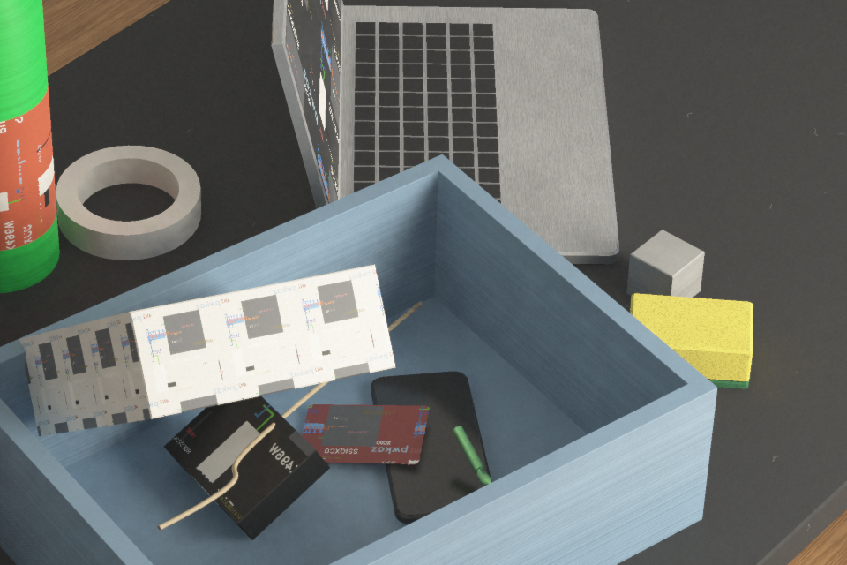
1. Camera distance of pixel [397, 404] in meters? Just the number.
2.13
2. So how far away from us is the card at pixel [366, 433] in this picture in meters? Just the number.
2.10
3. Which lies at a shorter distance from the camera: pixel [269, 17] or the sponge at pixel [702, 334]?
sponge at pixel [702, 334]
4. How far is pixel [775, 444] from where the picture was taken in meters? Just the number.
2.12
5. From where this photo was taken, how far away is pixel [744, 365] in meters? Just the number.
2.15
